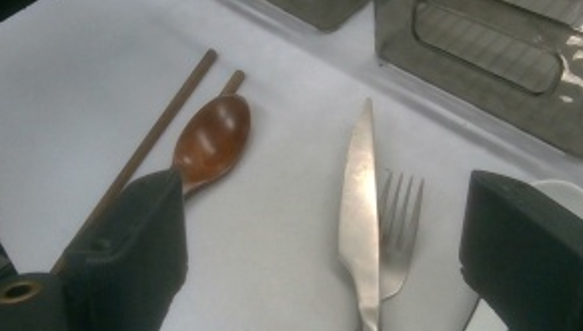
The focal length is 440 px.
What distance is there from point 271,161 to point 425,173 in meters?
0.09

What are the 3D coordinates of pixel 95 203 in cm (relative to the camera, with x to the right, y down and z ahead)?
(-12.7, 2.5, 27.9)

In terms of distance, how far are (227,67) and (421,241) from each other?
19.1cm

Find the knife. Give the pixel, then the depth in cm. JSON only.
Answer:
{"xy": [359, 197], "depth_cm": 23.0}

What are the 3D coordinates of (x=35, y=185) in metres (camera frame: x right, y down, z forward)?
(-0.177, 0.014, 0.296)

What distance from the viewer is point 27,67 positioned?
371 mm

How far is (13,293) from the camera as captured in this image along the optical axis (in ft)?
0.21

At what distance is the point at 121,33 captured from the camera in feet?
1.23

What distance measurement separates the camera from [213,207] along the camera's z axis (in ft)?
0.86

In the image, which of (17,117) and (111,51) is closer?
(17,117)

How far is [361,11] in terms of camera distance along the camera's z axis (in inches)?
13.26

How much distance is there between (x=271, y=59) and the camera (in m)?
0.33

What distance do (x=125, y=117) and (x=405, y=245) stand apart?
217mm

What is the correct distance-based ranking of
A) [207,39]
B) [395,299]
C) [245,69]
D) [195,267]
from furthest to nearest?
[207,39] → [245,69] → [195,267] → [395,299]

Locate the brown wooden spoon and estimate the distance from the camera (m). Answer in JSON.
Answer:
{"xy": [209, 139], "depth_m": 0.268}

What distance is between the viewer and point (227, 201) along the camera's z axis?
0.26m

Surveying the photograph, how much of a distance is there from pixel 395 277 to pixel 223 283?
9.1 centimetres

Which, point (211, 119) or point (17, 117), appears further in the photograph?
point (17, 117)

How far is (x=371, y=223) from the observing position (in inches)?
8.75
